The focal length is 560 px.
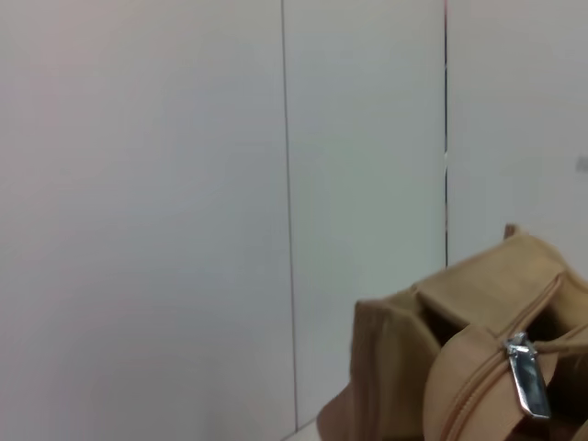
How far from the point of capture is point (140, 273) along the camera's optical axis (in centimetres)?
41.8

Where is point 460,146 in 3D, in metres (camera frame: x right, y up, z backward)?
(0.270, 0.120, -0.879)

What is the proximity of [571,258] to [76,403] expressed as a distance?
2.323ft

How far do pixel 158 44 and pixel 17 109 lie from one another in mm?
121

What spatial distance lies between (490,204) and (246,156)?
0.509 metres

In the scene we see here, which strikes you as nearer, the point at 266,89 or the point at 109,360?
the point at 109,360

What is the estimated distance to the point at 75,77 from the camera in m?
0.369

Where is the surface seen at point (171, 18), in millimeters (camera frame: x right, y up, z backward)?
(-88, 155, -429)

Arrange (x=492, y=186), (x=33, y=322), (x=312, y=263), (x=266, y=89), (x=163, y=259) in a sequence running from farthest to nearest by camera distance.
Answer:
(x=492, y=186) → (x=312, y=263) → (x=266, y=89) → (x=163, y=259) → (x=33, y=322)

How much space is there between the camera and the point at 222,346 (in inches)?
19.55

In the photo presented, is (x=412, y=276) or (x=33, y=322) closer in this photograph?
(x=33, y=322)

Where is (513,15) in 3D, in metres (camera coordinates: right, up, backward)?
(0.319, 0.295, -0.801)

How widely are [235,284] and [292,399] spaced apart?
0.549 ft

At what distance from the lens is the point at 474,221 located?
0.889 metres

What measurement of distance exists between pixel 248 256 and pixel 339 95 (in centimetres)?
22.4

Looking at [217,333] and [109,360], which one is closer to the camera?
[109,360]

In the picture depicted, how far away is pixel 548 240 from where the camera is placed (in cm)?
83.3

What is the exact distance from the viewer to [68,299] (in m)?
0.374

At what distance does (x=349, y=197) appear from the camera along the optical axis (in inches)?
25.85

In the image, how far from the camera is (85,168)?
37.8 cm

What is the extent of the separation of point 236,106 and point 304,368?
29.3cm

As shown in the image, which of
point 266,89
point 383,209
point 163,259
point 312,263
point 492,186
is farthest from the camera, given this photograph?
point 492,186

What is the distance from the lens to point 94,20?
14.88 inches
